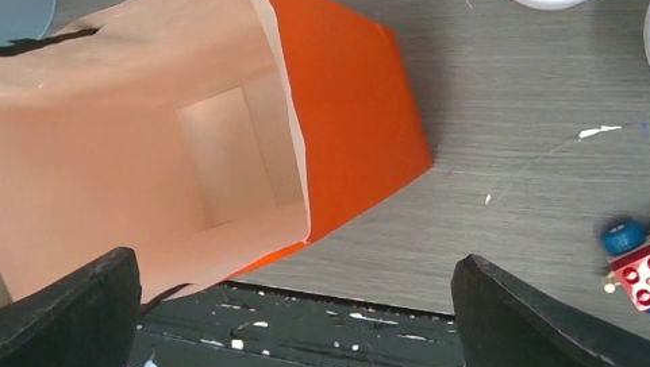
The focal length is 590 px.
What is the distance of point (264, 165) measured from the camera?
0.503 meters

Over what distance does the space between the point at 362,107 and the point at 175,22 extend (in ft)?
0.353

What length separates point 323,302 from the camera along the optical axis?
1.659 feet

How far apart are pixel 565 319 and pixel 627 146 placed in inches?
14.14

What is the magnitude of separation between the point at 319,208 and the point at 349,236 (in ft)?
0.880

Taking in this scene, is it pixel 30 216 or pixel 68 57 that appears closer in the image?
pixel 68 57

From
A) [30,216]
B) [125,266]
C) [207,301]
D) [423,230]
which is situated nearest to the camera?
[125,266]

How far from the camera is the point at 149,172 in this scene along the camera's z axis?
44.3cm

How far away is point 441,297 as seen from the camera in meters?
0.471

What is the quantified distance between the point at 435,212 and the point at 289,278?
0.466 feet

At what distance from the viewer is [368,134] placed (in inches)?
12.39

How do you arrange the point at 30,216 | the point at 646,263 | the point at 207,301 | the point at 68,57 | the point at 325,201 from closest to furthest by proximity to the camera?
the point at 325,201 → the point at 68,57 → the point at 30,216 → the point at 646,263 → the point at 207,301

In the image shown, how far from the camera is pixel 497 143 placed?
0.440 metres

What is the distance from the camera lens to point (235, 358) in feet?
1.771

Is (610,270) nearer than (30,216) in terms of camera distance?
No

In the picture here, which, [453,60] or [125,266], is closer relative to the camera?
[125,266]

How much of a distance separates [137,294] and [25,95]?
0.705 ft

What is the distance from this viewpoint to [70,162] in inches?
14.25

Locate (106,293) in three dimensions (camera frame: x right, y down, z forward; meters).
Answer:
(-0.046, 0.023, 0.122)

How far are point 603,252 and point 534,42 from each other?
0.524 ft

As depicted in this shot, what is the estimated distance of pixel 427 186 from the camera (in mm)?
462

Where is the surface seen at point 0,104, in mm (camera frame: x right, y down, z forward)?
(-174, -42, 307)

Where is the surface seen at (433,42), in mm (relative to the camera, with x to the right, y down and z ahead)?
(81, -106, 444)
